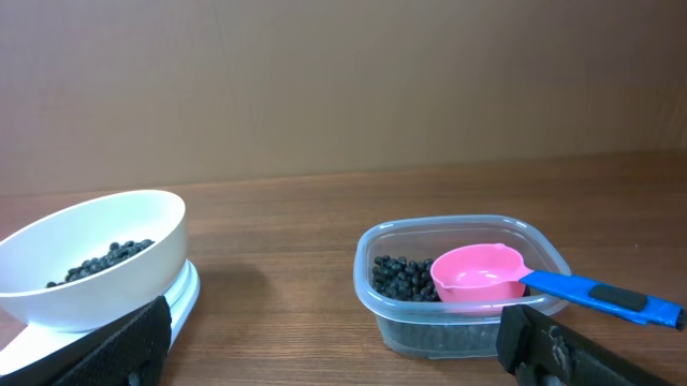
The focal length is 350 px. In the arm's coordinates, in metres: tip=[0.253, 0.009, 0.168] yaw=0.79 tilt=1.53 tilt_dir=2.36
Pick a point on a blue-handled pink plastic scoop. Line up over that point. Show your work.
Blue-handled pink plastic scoop: pixel (480, 272)
Spot straight below the gripper: below the picture
Error right in the picture ≈ 0.105 m
Error up in the picture ≈ 0.163 m
Picture right, in the arm's axes = (cos(yaw), sin(yaw)) = (cos(0.79), sin(0.79)) = (0.704, 0.710)
Picture up, in the arm's axes = (-sin(yaw), cos(yaw)) = (-0.710, 0.704)
Move = error right · picture right + error up · picture up = 0.105 · (0.704, 0.710) + 0.163 · (-0.710, 0.704) = (-0.042, 0.189) m
Target = tip + move = (0.253, 0.009) + (-0.042, 0.189) = (0.211, 0.198) m
Distance to move = √((-0.042)² + 0.189²) = 0.194 m
Lined up to begin with (within 0.02 m)? 0.194 ≥ 0.02, so no
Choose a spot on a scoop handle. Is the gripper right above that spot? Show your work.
Scoop handle: pixel (590, 288)
Spot straight below the gripper: below the picture
Error right in the picture ≈ 0.143 m
Error up in the picture ≈ 0.091 m
Picture right, in the arm's axes = (cos(yaw), sin(yaw)) = (cos(0.79), sin(0.79)) = (0.704, 0.710)
Picture up, in the arm's axes = (-sin(yaw), cos(yaw)) = (-0.710, 0.704)
Move = error right · picture right + error up · picture up = 0.143 · (0.704, 0.710) + 0.091 · (-0.710, 0.704) = (0.036, 0.166) m
Target = tip + move = (0.253, 0.009) + (0.036, 0.166) = (0.289, 0.175) m
Distance to move = √(0.036² + 0.166²) = 0.170 m
Lined up (within 0.02 m)? 0.170 ≥ 0.02, so no
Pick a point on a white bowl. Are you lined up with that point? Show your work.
White bowl: pixel (140, 214)
Spot straight below the gripper: below the picture
Error right in the picture ≈ -0.242 m
Error up in the picture ≈ 0.270 m
Picture right, in the arm's axes = (cos(yaw), sin(yaw)) = (cos(0.79), sin(0.79)) = (0.704, 0.710)
Picture up, in the arm's axes = (-sin(yaw), cos(yaw)) = (-0.710, 0.704)
Move = error right · picture right + error up · picture up = -0.242 · (0.704, 0.710) + 0.270 · (-0.710, 0.704) = (-0.362, 0.018) m
Target = tip + move = (0.253, 0.009) + (-0.362, 0.018) = (-0.109, 0.027) m
Distance to move = √((-0.362)² + 0.018²) = 0.362 m
Lined up (within 0.02 m)? 0.362 ≥ 0.02, so no
